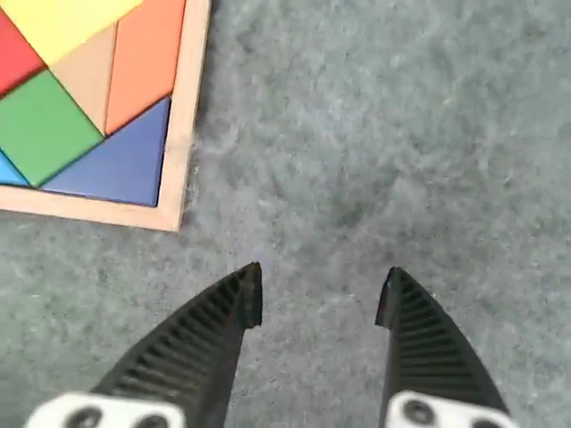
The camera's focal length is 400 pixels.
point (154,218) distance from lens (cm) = 18
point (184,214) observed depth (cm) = 19
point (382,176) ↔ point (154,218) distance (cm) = 11
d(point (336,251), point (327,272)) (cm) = 1
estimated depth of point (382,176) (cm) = 20
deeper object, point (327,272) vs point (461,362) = point (327,272)
